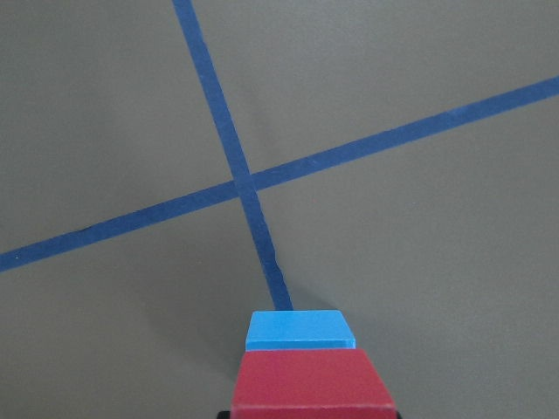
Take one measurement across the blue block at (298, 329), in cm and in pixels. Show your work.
Actual span ≈ 4.9 cm
Opposite edges: (248, 331), (350, 328)
Span in the image = sqrt((350 - 248)^2 + (331 - 328)^2) = 102 px
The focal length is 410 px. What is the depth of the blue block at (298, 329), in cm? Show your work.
Distance from the camera = focal length * actual span / span in the image = 410 * 4.9 / 102 = 19.7 cm
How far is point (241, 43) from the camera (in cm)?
22.6
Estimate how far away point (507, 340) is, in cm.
23.1
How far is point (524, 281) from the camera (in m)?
0.23
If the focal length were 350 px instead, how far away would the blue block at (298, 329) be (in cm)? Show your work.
Distance from the camera = focal length * actual span / span in the image = 350 * 4.9 / 102 = 16.8 cm
